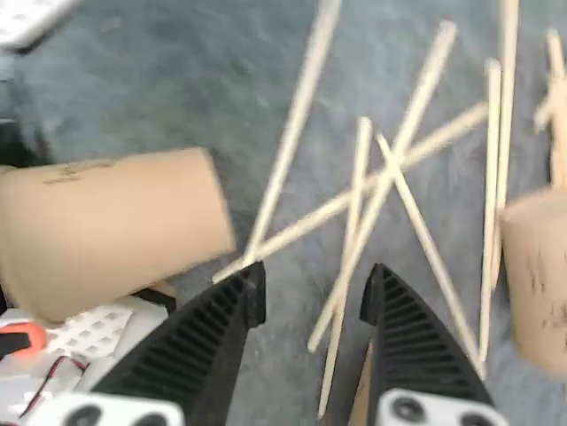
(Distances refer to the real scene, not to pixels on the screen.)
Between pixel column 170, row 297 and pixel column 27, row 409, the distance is 8.4 cm.
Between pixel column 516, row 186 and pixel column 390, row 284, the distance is 17.9 cm.
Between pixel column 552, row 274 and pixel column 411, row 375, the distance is 17.0 cm.
